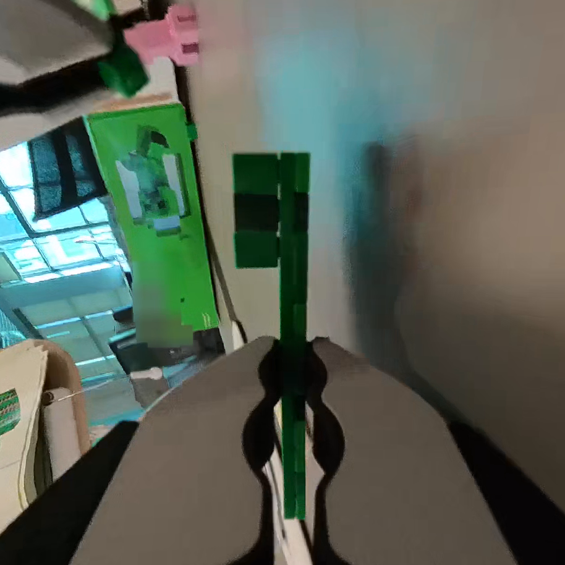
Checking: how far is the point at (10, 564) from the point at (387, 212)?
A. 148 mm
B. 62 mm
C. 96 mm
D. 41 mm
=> C.
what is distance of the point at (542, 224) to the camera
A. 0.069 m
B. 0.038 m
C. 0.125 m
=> A.
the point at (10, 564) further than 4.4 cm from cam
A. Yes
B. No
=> A.
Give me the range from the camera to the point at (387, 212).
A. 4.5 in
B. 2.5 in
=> A.
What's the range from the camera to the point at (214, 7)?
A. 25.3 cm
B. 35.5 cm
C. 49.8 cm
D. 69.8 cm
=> A.
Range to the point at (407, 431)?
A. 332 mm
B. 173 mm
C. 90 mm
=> C.
